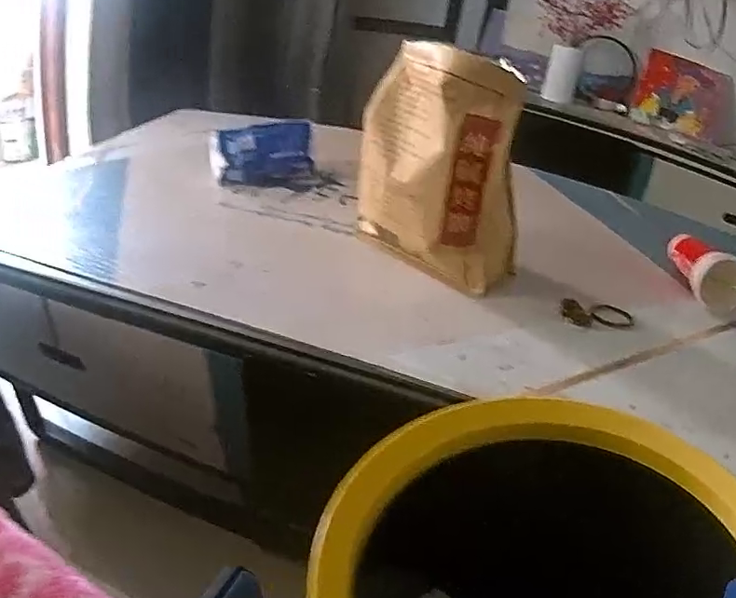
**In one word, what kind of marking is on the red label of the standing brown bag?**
Characters

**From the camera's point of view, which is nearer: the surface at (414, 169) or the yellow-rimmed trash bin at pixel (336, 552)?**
yellow-rimmed trash bin at pixel (336, 552)

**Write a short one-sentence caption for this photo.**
A brown paper bag stands on a cluttered table behind an open bin with a yellow rim.

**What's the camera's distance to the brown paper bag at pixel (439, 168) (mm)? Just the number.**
574

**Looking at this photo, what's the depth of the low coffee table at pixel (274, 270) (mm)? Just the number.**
645

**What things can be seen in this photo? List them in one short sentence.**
There is a table with a brown paper bag, a blue packet, a small ring-like item and a red and white cup on it, plus a yellow-rimmed bin, some pink fabric, and a white vase and a colorful picture in the background.

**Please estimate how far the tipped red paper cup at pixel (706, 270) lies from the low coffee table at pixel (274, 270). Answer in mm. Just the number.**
527

